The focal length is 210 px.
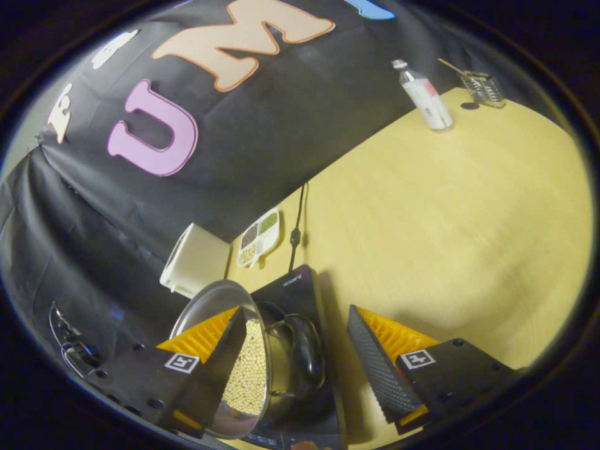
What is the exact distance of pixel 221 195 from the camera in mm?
541

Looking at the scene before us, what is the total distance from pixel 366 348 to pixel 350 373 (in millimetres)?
145

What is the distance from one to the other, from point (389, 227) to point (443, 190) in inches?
4.26

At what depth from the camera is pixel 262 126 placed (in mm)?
429

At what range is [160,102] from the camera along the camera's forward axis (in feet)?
1.026

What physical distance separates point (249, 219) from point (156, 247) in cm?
40.6

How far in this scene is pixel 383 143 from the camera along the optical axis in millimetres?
421

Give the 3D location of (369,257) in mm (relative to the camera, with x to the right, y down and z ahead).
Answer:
(101, 53, 274)

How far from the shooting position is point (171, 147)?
1.341 ft

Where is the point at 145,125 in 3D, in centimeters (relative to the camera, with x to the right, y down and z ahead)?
(-39.6, -30.0, 34.0)

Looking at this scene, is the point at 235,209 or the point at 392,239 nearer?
the point at 392,239

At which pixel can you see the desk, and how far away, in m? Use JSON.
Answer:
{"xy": [455, 207], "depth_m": 0.211}

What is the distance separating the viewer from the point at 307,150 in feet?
1.611

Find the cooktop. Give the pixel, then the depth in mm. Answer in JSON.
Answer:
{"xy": [294, 287], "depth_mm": 261}

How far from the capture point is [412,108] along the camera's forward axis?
1.340ft

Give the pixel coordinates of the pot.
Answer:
[215,307]

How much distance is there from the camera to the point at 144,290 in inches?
21.53

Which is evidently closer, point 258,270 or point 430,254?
point 430,254

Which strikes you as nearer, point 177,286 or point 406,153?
point 406,153

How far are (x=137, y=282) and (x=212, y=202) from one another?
0.459 metres
